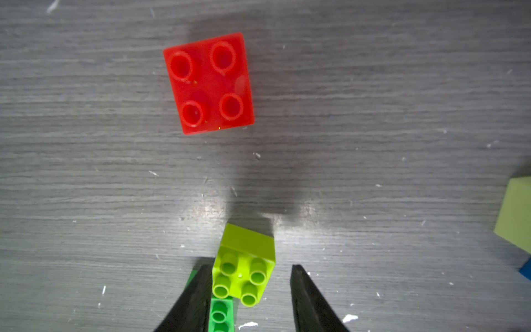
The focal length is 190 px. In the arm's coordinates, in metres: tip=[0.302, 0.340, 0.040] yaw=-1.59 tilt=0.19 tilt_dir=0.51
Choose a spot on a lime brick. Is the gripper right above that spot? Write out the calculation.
Lime brick: at (244, 273)
Where the gripper would land: (258, 264)
Gap right in the image ≈ -0.009 m
Gap up in the image ≈ -0.006 m
Image right, in the arm's axes = (cos(yaw), sin(yaw)) = (cos(-1.59), sin(-1.59)) = (-0.019, -1.000)
Image up, in the arm's axes = (-sin(yaw), cos(yaw)) = (1.000, -0.019)
Move = gap right * image right + gap up * image up = -0.009 * (-0.019, -1.000) + (-0.006) * (1.000, -0.019) = (-0.006, 0.009) m
Goal = tip + move = (0.302, 0.340) + (-0.006, 0.009) = (0.296, 0.349) m
Length of the move = sqrt((-0.006)^2 + 0.009^2) = 0.011 m
Lined up (within 0.02 m)? 0.011 < 0.02, so yes
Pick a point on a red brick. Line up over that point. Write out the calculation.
Red brick: at (209, 83)
Where the gripper would land: (258, 264)
Gap right in the image ≈ -0.021 m
Gap up in the image ≈ 0.085 m
Image right, in the arm's axes = (cos(yaw), sin(yaw)) = (cos(-1.59), sin(-1.59)) = (-0.019, -1.000)
Image up, in the arm's axes = (-sin(yaw), cos(yaw)) = (1.000, -0.019)
Move = gap right * image right + gap up * image up = -0.021 * (-0.019, -1.000) + 0.085 * (1.000, -0.019) = (0.085, 0.019) m
Goal = tip + move = (0.302, 0.340) + (0.085, 0.019) = (0.387, 0.359) m
Length of the move = sqrt(0.085^2 + 0.019^2) = 0.087 m
Lined up before moving (within 0.02 m)? 0.087 >= 0.02, so no
